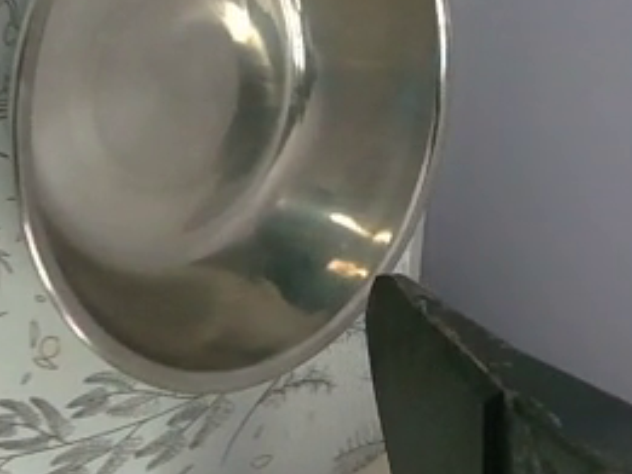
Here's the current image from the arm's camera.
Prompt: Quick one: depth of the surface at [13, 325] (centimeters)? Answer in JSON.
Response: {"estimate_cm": 23.1}

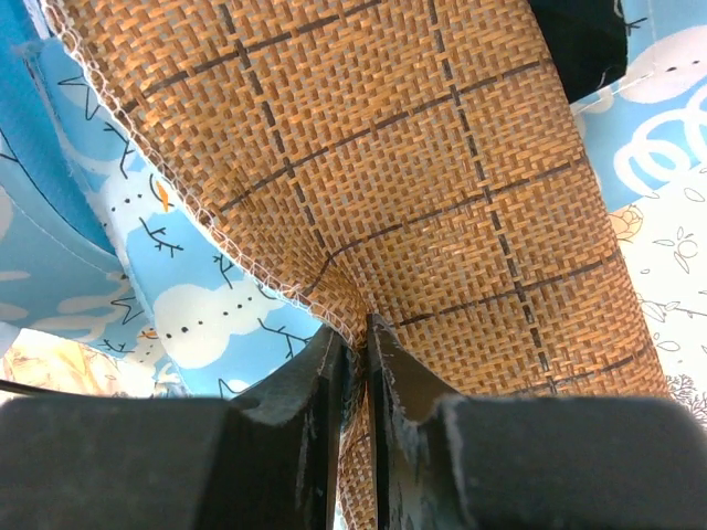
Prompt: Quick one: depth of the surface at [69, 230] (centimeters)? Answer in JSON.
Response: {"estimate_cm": 16.9}

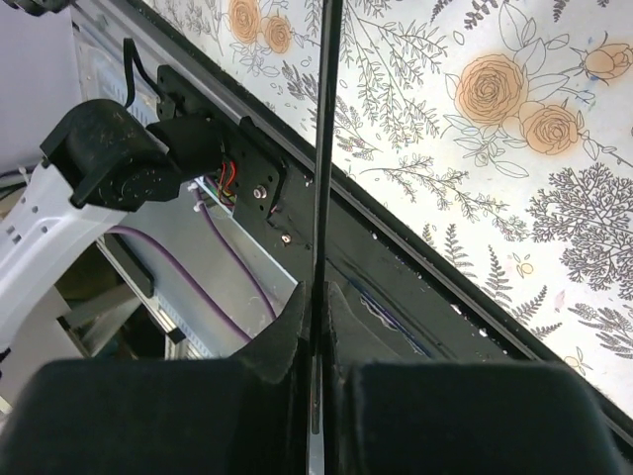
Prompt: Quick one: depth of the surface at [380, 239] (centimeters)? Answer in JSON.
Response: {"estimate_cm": 32.8}

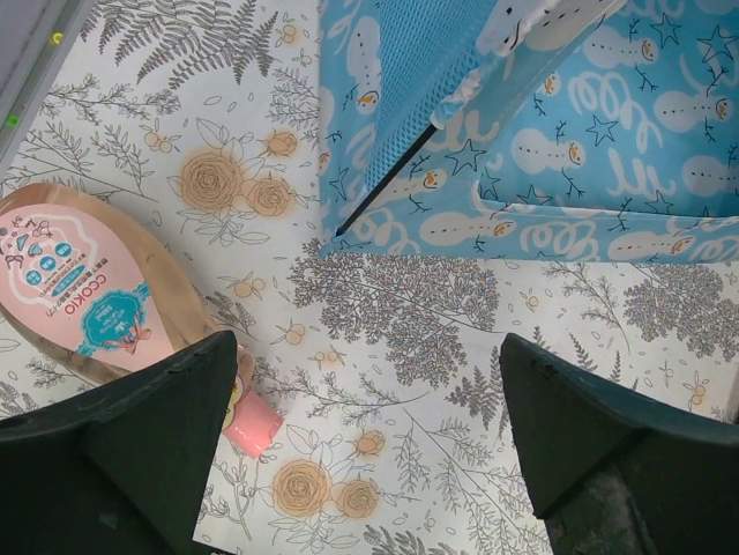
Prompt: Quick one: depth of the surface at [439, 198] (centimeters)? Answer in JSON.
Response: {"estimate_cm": 26.5}

